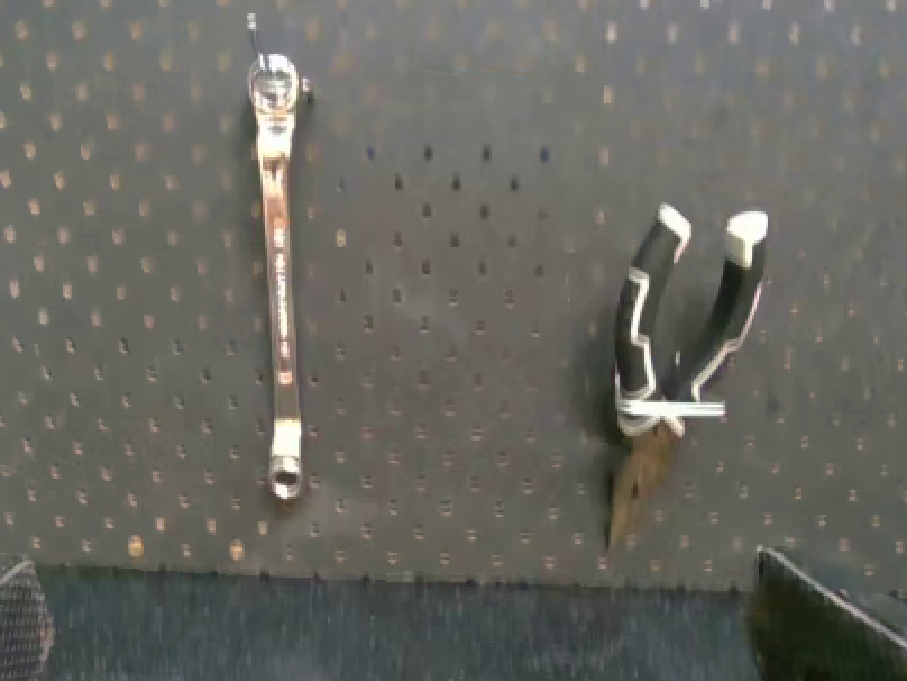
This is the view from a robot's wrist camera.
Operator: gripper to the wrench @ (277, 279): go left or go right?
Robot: Left.
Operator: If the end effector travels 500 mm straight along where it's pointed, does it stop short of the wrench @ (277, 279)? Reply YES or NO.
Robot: NO.
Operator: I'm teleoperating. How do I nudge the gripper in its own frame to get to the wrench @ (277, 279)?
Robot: 62 mm left; 54 mm down; 234 mm forward.
